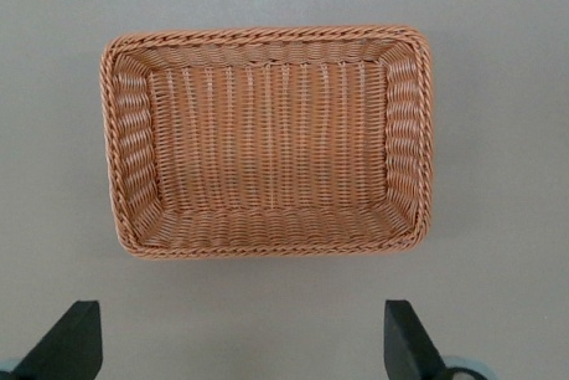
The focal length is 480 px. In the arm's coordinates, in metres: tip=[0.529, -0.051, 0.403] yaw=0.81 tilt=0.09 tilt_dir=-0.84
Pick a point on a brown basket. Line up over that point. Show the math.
Brown basket: pixel (260, 142)
Spot straight below the gripper: (267, 120)
Offset right in the image ≈ -0.008 m
Offset up in the image ≈ -0.026 m
Image right, in the arm's axes = (cos(yaw), sin(yaw)) = (cos(0.81), sin(0.81)) = (0.689, 0.724)
Image up, in the arm's axes = (-sin(yaw), cos(yaw)) = (-0.724, 0.689)
Move = offset right * image right + offset up * image up = -0.008 * (0.689, 0.724) + (-0.026) * (-0.724, 0.689) = (0.013, -0.024) m
Goal = tip + move = (0.529, -0.051) + (0.013, -0.024) = (0.542, -0.075) m
Length of the move = sqrt(0.013^2 + (-0.024)^2) = 0.027 m
Lined up already (within 0.02 m)? 0.027 >= 0.02, so no
